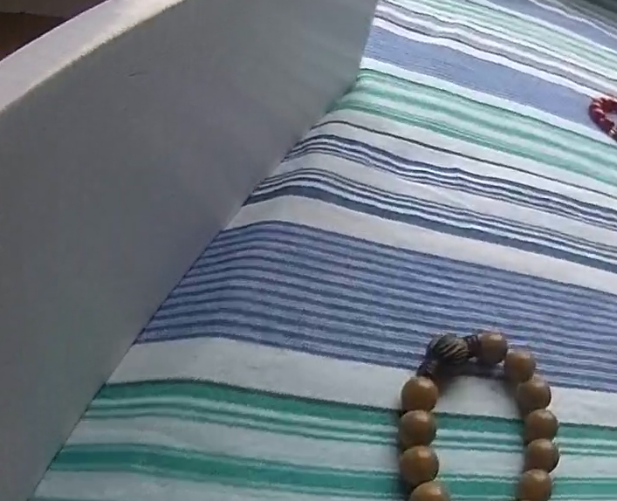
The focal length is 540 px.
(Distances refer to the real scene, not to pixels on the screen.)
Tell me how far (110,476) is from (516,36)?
431mm

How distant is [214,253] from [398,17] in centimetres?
27.1

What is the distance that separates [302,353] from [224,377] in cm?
2.6

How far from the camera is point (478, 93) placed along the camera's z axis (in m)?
0.310

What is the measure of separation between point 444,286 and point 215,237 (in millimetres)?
86

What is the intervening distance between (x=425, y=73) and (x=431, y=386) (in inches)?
8.66

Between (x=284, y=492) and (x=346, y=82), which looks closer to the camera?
(x=284, y=492)

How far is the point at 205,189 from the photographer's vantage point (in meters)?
0.169

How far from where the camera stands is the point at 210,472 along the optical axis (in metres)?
0.136

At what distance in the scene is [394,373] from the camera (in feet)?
0.549

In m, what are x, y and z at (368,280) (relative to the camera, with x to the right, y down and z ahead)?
(0.021, 0.011, 0.192)

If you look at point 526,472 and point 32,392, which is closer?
point 32,392

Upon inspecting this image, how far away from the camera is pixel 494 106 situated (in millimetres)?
303

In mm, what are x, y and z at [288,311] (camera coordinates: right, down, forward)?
(-7, 20, 176)

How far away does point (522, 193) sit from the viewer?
0.246 meters

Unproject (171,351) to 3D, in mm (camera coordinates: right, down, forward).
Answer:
(-42, 30, 160)

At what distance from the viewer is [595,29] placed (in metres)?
0.501

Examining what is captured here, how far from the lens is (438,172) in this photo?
0.806 ft

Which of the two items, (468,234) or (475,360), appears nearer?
(475,360)

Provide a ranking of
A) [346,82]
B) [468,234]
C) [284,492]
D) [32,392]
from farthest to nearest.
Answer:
[346,82] > [468,234] > [284,492] > [32,392]

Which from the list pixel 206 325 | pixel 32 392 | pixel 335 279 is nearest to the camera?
pixel 32 392

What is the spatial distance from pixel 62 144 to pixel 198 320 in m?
0.087

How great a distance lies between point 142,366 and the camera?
155 millimetres
